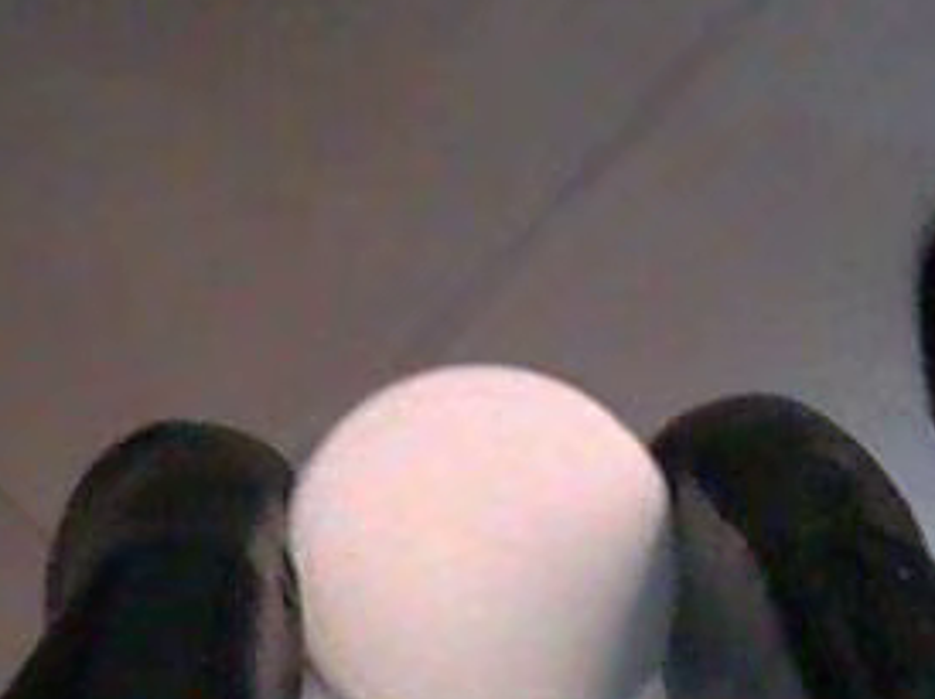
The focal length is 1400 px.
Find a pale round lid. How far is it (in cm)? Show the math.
Pixel: (476, 516)
Edge pixels: (295, 559), (670, 559)
Size in the image = 670 - 295 = 375 px
True size ≈ 2.5 cm
Distance from the camera = focal length * true size / size in the image = 1400 * 2.5 / 375 = 9.3 cm
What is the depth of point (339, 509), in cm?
9.0
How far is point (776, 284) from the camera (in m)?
0.61
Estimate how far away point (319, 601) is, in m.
0.09
